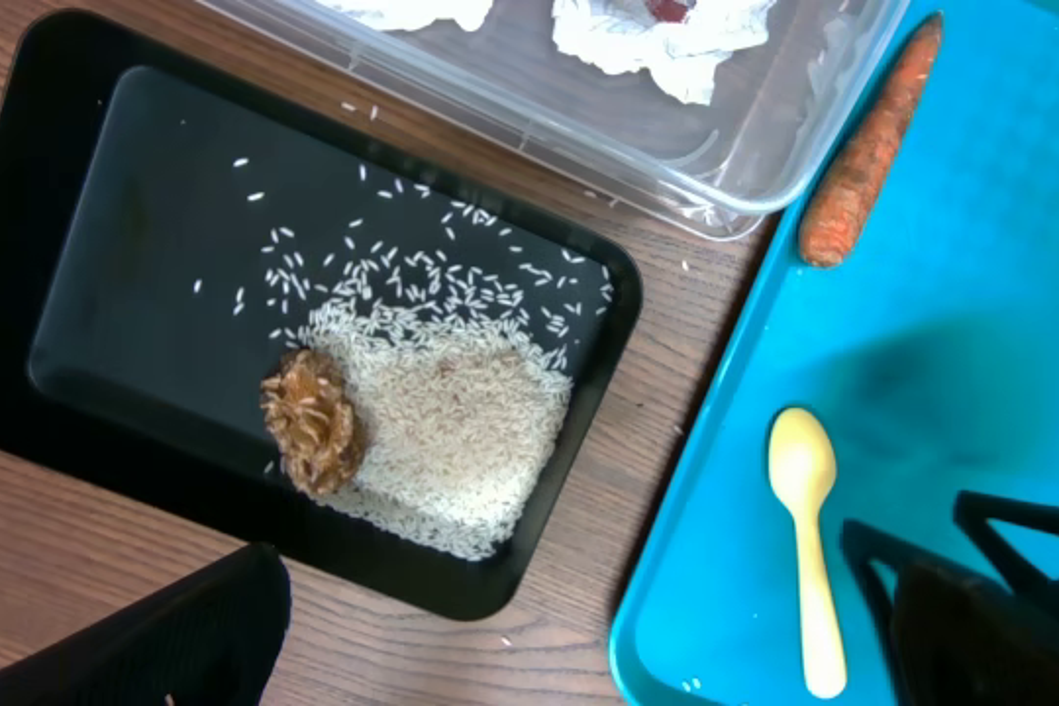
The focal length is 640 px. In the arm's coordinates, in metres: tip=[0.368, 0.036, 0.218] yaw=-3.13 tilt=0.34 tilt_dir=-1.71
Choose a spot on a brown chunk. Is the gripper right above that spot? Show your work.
Brown chunk: pixel (314, 420)
Where the gripper would land: (568, 367)
Offset right in the picture ≈ -0.117 m
Offset up in the picture ≈ -0.023 m
Picture right, in the arm's axes = (cos(yaw), sin(yaw)) = (cos(-3.13), sin(-3.13)) = (-1.000, -0.012)
Picture up, in the arm's axes = (-sin(yaw), cos(yaw)) = (0.012, -1.000)
Move = offset right × picture right + offset up × picture up = -0.117 × (-1.000, -0.012) + (-0.023) × (0.012, -1.000) = (0.117, 0.024) m
New position = tip + move = (0.368, 0.036) + (0.117, 0.024) = (0.485, 0.060) m
Length of the move = √(0.117² + 0.024²) = 0.119 m
Lined up (within 0.02 m)? 0.119 ≥ 0.02, so no
